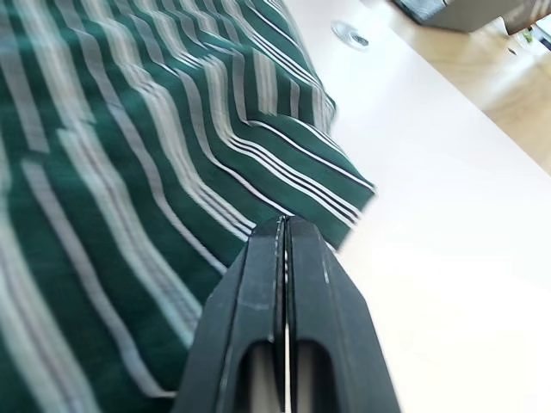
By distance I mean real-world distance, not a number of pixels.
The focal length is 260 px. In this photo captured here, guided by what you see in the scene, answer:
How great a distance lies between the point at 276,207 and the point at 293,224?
44mm

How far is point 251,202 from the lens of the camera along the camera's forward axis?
0.408 feet

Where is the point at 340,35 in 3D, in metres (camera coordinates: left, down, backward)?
(-0.075, -0.222, -0.320)

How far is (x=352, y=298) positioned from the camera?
6.1 centimetres

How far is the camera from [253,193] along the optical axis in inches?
5.01

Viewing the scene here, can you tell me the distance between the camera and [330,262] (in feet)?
0.221

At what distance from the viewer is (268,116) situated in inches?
6.15

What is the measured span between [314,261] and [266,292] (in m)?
0.015

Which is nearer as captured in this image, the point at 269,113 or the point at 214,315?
the point at 214,315

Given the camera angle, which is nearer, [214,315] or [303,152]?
[214,315]

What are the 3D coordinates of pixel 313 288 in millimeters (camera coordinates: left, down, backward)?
(-8, 17, -61)

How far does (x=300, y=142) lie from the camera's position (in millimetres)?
149

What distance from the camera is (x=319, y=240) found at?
0.074m

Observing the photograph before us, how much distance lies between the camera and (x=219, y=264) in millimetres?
104

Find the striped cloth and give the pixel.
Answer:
(130, 172)

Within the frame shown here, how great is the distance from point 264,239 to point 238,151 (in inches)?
3.06

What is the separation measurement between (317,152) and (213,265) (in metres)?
0.086
